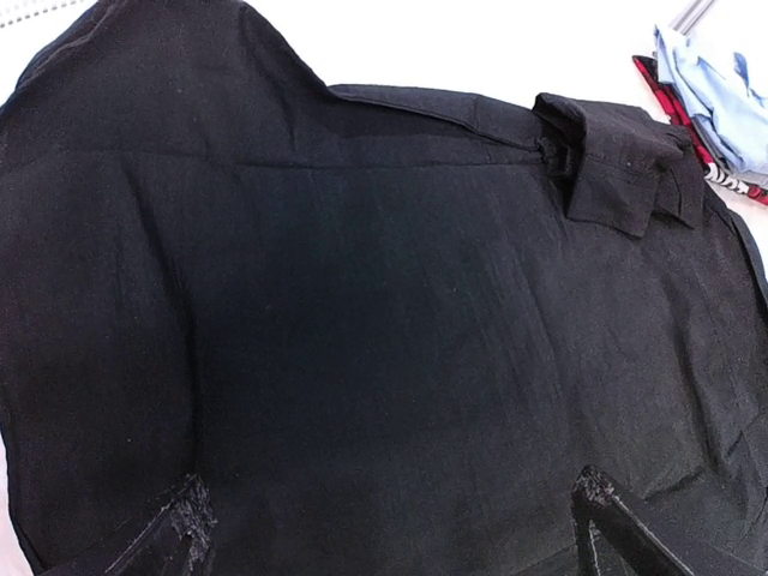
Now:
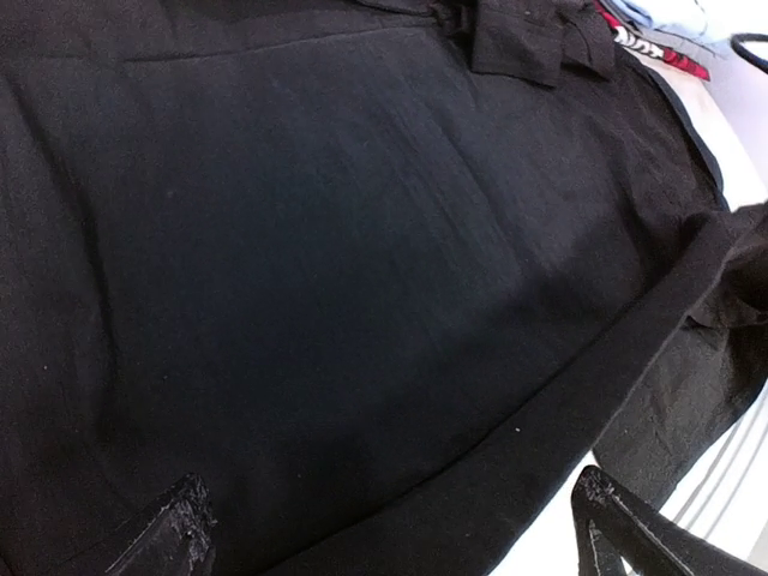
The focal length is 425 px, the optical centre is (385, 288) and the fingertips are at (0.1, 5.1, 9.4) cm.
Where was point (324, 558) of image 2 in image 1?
out of view
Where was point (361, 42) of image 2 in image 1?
[467, 177]
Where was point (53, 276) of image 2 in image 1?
[152, 370]
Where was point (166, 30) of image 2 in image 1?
[283, 137]
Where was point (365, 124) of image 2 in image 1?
[458, 267]
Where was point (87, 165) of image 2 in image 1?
[194, 268]
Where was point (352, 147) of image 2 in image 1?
[442, 290]
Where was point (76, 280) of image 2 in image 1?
[174, 379]
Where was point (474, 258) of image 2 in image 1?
[531, 416]
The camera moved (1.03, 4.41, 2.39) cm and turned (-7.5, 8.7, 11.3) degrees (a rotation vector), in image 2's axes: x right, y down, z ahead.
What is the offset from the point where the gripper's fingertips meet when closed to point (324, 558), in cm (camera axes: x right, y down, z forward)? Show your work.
Same point in image 1: out of view, so can't triangulate
Estimated depth ≈ 15.0 cm
Right of the camera ≈ -2.5 cm
Down from the camera ≈ 11.2 cm
Offset = (right, down, depth) − fingertips = (-2.5, 11.2, 15.0) − (0.1, 5.1, 9.4) = (-2.6, 6.1, 5.6) cm
Is that point where the fingertips would close? no
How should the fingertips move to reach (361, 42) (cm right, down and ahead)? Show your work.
Same point in image 1: (467, 177)
Lens distortion: too large to triangulate
Estimated depth ≈ 24.7 cm
Right of the camera ≈ -1.5 cm
Down from the camera ≈ -16.2 cm
Offset = (right, down, depth) − fingertips = (-1.5, -16.2, 24.7) − (0.1, 5.1, 9.4) = (-1.6, -21.3, 15.3) cm
Is that point where the fingertips would close? no
